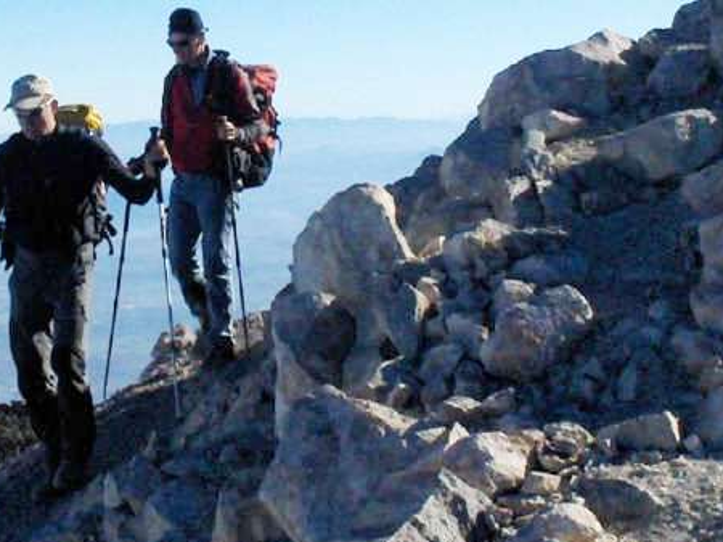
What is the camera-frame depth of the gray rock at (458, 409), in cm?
911.7
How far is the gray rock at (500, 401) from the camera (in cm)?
914.8
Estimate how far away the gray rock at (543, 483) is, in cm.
794.1
